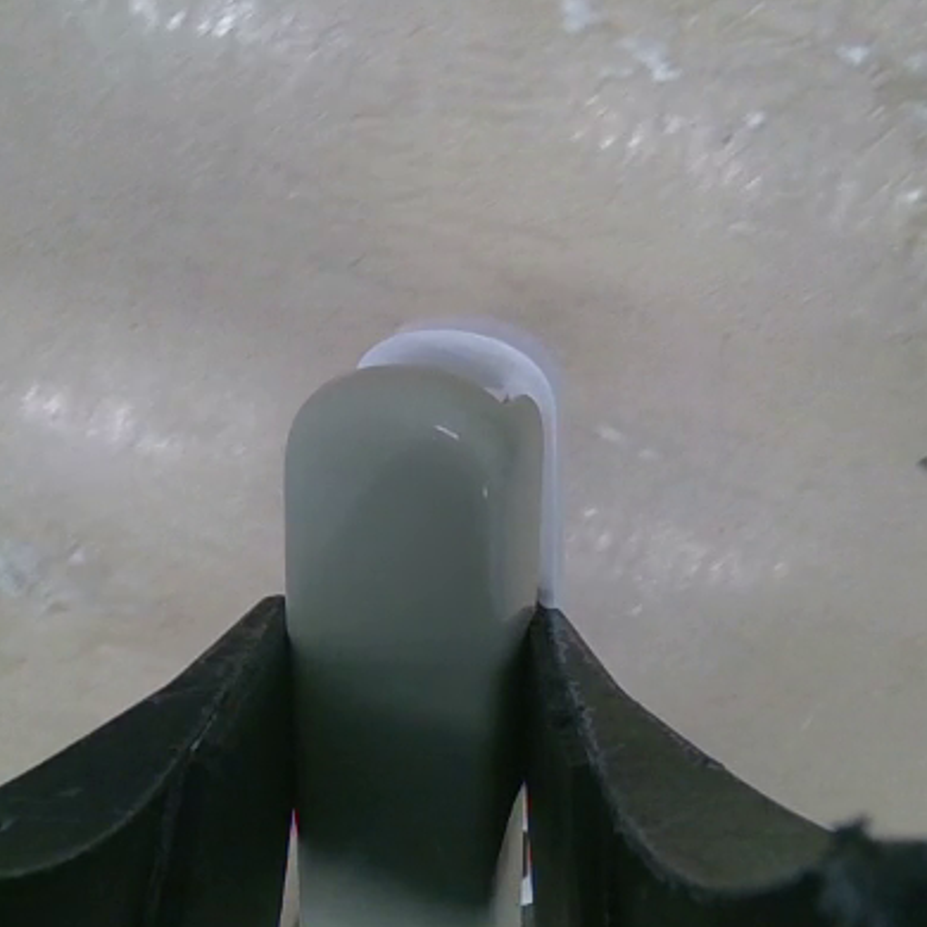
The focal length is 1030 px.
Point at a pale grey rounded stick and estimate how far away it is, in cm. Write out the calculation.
Position in the image: (412, 457)
Opposite edges: (295, 691), (512, 691)
Span in the image = 512 − 295 = 217 px
Physical span ≈ 2.6 cm
Depth = focal length × physical span ÷ span in the image = 1030 × 2.6 ÷ 217 = 12.3 cm
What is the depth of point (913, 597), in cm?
23.3
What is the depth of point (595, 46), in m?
0.193
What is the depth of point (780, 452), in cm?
22.1
